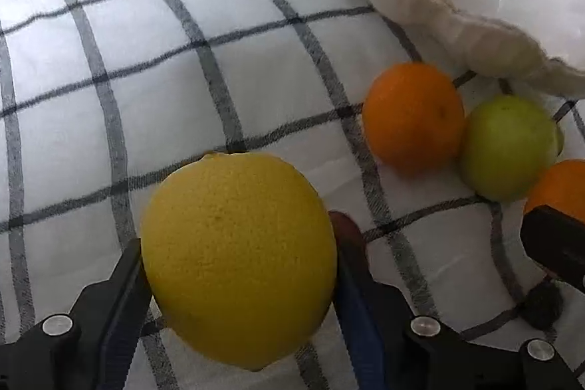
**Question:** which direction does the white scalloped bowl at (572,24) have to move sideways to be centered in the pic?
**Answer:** left

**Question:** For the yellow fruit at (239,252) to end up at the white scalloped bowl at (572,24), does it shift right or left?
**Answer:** right

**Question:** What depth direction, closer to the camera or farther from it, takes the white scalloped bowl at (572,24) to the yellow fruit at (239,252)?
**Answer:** closer

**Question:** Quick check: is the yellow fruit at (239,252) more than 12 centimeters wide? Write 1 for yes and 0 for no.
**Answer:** 0

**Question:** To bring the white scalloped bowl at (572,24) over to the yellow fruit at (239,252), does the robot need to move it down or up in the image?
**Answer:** down

